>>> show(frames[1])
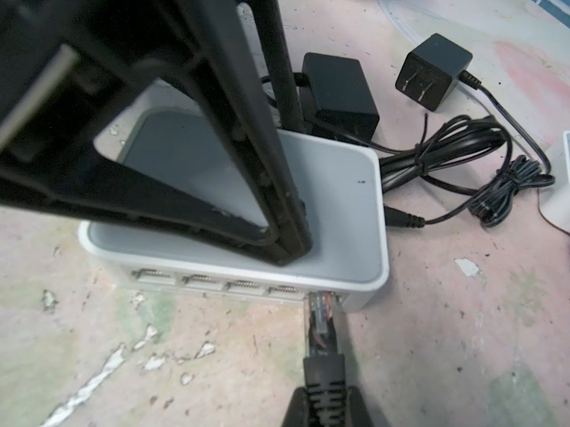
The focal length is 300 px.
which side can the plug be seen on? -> right
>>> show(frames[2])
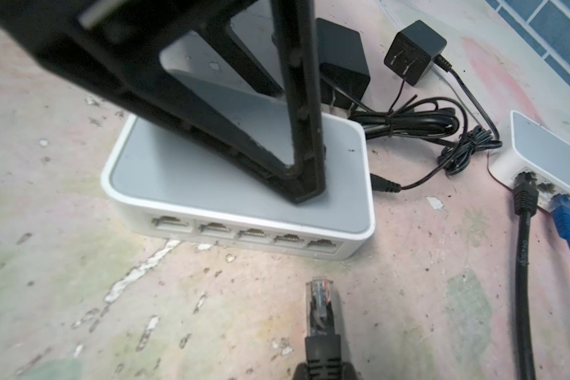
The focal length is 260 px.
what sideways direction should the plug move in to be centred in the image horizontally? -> left
